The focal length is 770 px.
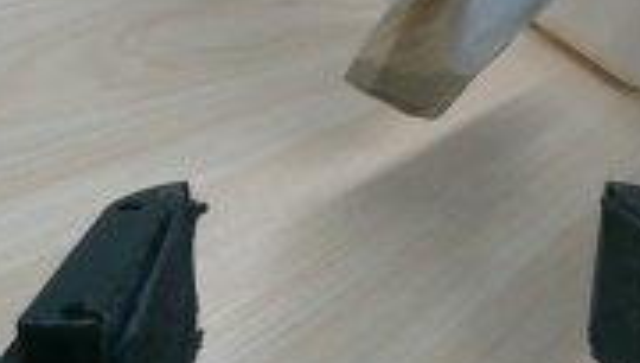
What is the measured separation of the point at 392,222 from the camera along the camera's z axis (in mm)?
251

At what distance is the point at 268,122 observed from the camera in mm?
271

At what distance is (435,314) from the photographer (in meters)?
0.227

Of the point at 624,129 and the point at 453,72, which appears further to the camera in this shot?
the point at 624,129

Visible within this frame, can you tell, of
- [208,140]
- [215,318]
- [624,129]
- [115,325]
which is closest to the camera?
[115,325]

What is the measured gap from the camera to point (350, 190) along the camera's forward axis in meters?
0.257

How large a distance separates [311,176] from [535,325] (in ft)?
0.280

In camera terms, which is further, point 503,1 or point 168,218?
point 503,1

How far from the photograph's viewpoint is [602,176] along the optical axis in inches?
12.19

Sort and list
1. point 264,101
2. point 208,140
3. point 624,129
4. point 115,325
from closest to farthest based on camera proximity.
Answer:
1. point 115,325
2. point 208,140
3. point 264,101
4. point 624,129

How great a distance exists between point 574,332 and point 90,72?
0.178 metres

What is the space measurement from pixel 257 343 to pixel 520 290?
92mm

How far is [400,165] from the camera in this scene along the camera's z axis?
27.5 cm

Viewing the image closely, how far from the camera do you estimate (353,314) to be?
217 mm

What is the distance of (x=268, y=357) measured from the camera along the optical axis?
0.198 m

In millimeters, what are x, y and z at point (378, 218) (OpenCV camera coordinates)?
(19, 12, 250)

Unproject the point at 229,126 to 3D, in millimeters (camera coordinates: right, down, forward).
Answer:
(-30, -19, 263)

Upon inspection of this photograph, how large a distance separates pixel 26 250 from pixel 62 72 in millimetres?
79

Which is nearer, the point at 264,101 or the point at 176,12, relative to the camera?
the point at 264,101

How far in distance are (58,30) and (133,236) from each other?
0.212m

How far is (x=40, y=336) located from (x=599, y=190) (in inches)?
10.60

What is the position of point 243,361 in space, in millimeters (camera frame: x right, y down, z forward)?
(-19, 45, 195)

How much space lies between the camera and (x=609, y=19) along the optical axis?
0.355 m
